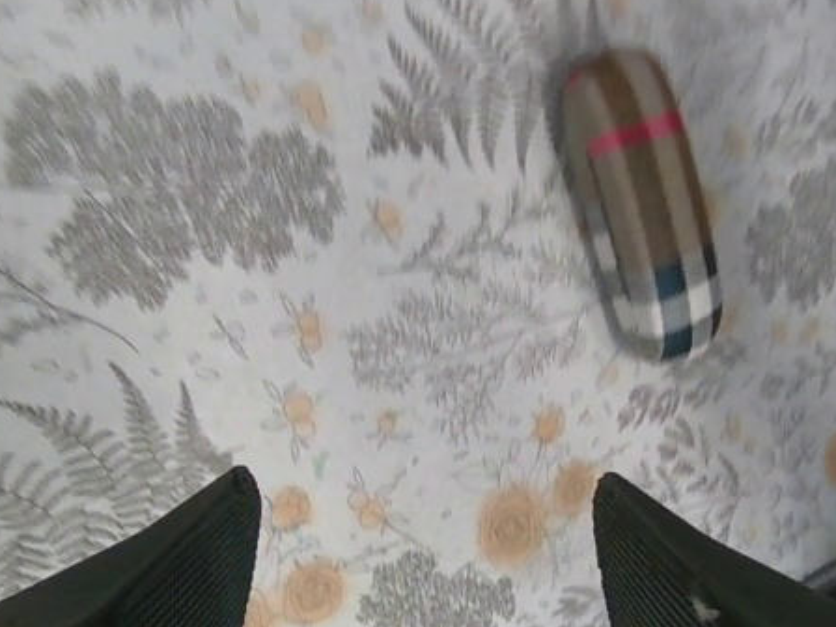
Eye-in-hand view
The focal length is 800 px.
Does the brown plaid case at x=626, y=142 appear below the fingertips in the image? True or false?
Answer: false
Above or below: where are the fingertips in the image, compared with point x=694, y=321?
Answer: below
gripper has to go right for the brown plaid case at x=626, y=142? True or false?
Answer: true
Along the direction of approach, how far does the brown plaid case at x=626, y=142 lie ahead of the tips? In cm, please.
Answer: about 24.7 centimeters
